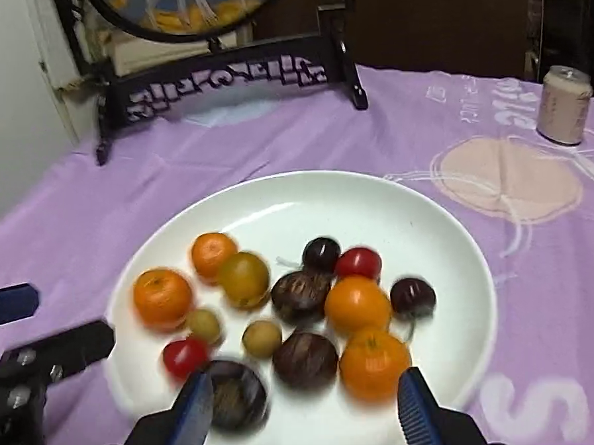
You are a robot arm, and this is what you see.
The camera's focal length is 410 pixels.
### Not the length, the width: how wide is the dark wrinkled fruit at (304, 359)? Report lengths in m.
0.037 meters

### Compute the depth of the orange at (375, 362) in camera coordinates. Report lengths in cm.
20.5 centimeters

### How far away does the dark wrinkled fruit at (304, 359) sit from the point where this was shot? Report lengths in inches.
8.8 inches

